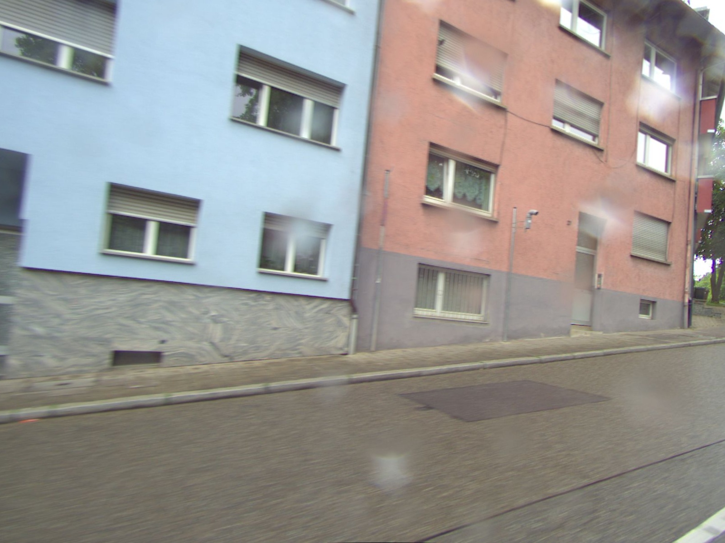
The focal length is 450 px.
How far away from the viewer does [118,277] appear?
23.4ft

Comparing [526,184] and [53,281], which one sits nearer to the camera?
[53,281]

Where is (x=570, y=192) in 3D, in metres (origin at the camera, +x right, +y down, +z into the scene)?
(5.83, -2.14, 12.22)

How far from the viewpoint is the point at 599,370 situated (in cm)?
750

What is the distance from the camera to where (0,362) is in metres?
6.51

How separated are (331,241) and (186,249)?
257 centimetres

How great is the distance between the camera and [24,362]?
6625mm

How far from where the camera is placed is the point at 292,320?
8.43 m

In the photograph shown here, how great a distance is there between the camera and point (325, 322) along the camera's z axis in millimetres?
8701

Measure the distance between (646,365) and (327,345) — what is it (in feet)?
19.5

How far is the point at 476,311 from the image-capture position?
1082cm

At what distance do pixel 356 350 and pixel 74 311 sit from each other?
15.5ft

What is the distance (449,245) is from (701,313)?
46.4ft

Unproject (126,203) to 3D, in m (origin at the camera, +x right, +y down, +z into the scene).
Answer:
(-3.77, -1.05, 7.36)

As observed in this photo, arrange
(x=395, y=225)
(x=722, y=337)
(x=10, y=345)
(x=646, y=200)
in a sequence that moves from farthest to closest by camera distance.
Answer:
(x=646, y=200)
(x=722, y=337)
(x=395, y=225)
(x=10, y=345)

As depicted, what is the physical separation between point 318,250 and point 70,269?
159 inches

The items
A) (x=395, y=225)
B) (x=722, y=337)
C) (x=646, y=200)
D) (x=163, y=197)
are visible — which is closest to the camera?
(x=163, y=197)

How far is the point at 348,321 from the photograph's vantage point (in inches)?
349

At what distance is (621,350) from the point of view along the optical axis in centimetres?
991

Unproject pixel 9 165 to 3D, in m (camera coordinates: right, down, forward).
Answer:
(-5.72, -1.66, 7.59)

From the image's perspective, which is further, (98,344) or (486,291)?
(486,291)

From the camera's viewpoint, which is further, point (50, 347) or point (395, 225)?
point (395, 225)

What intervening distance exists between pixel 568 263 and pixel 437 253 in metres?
4.55
